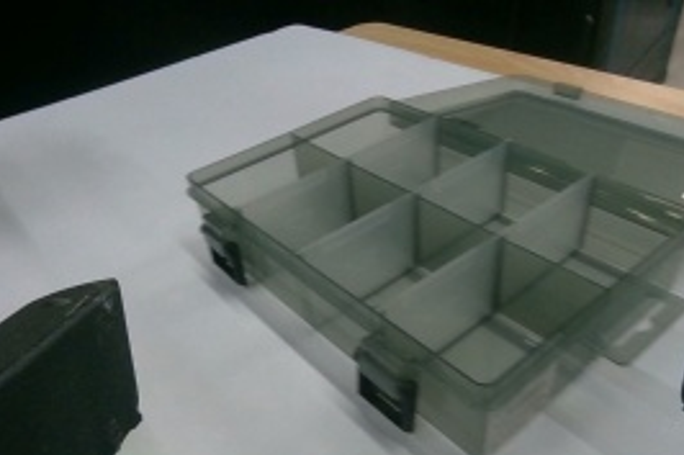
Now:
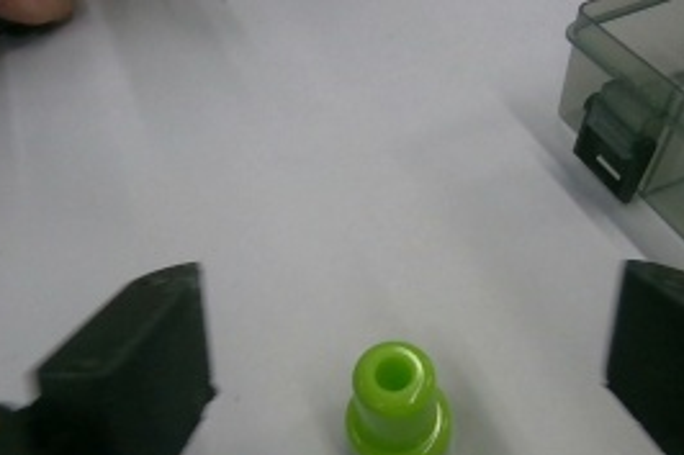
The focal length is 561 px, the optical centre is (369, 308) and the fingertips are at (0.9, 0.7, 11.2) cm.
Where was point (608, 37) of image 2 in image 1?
[204, 192]
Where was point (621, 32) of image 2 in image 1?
[214, 189]
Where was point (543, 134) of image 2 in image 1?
[201, 257]
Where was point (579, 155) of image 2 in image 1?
[216, 264]
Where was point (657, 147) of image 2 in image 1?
[240, 248]
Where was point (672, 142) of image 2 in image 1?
[251, 246]
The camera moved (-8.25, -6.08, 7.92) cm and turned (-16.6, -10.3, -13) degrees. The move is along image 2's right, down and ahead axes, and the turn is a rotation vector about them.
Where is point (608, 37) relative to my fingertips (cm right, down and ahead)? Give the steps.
In image 1: (204, 192)
Lens distortion: small
Corrected for the turn = (204, 192) rotated by (16.6, 10.3, 13) degrees = (348, -13)
Disparity in x = 348 − 608 = -260 px
Pixels from centre = 348 − 369 = -21 px
Depth = (focal length × move right − pixels from centre × move ahead) ÷ disparity = (561 × (-8.25) − (-21) × 7.92) ÷ (-260) = (-4628.25 − (-166.32)) ÷ (-260) = -4461.93 ÷ (-260) = 17.2 cm
Right of the camera = (x − centre x) × depth ÷ focal length = (608 − 369) × 17.2 ÷ 561 = 7.3 cm
Down from the camera = (y − centre y) × depth ÷ focal length = (37 − 308) × 17.2 ÷ 561 = -8.3 cm
From the fingertips = (right, down, depth) − fingertips = (7.3, -8.3, 17.2) − (0.9, 0.7, 11.2) = (6.4, -9.0, 6.0) cm
Between the fingers? no
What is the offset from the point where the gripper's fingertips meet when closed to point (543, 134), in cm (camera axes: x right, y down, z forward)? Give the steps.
In image 1: (201, 257)
Lens distortion: small
Corrected for the turn = (201, 257) rotated by (16.6, 10.3, 13) degrees = (333, 62)
Disparity in x = 333 − 543 = -210 px
Pixels from centre = 333 − 369 = -36 px
Depth = (focal length × move right − pixels from centre × move ahead) ÷ disparity = (561 × (-8.25) − (-36) × 7.92) ÷ (-210) = (-4628.25 − (-285.12)) ÷ (-210) = -4343.13 ÷ (-210) = 20.7 cm
Right of the camera = (x − centre x) × depth ÷ focal length = (543 − 369) × 20.7 ÷ 561 = 6.4 cm
Down from the camera = (y − centre y) × depth ÷ focal length = (134 − 308) × 20.7 ÷ 561 = -6.4 cm
From the fingertips = (right, down, depth) − fingertips = (6.4, -6.4, 20.7) − (0.9, 0.7, 11.2) = (5.5, -7.1, 9.5) cm
Between the fingers? no
